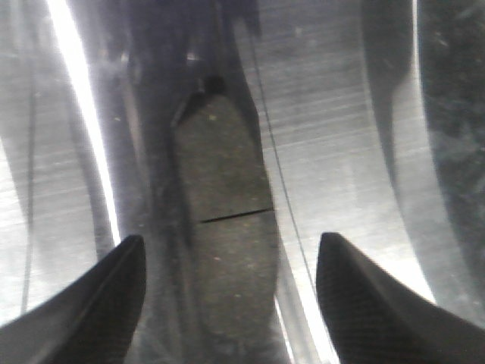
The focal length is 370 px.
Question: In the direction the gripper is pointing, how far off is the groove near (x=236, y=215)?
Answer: 44 millimeters

